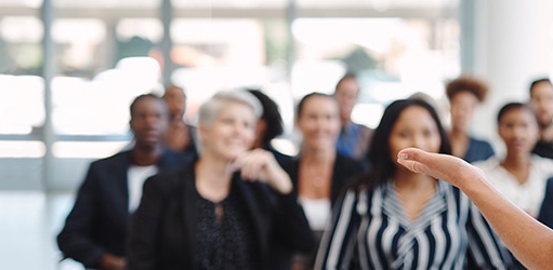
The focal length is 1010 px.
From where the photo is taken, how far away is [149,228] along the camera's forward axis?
376 centimetres

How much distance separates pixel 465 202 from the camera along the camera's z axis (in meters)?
3.83

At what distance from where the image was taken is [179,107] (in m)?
6.48

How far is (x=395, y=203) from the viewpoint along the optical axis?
3.85 m

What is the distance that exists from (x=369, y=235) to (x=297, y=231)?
0.97ft

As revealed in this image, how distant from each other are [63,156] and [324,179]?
8.58 meters

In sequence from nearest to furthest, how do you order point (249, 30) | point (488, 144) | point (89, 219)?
point (89, 219), point (488, 144), point (249, 30)

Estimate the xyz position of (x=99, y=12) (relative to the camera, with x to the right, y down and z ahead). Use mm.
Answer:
(-2251, -1561, 12891)

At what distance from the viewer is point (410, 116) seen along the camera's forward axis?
4005 millimetres

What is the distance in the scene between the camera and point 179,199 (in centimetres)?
381

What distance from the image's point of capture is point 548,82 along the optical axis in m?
6.22

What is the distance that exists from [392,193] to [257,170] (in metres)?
0.53

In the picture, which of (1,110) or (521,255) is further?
(1,110)

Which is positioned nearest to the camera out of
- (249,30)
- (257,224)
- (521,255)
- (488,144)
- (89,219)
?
(521,255)

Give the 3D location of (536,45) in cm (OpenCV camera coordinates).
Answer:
(246, -85, 942)

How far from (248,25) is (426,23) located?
7.15 ft

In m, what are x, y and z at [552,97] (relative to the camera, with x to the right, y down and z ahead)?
(1.71, -0.23, 6.14)

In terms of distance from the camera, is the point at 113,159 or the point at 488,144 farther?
the point at 488,144

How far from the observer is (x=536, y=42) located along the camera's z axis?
942 cm

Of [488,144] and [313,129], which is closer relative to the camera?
[313,129]

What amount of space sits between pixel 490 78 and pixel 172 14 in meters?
4.57

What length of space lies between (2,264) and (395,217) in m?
4.91

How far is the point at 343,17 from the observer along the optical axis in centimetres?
1217
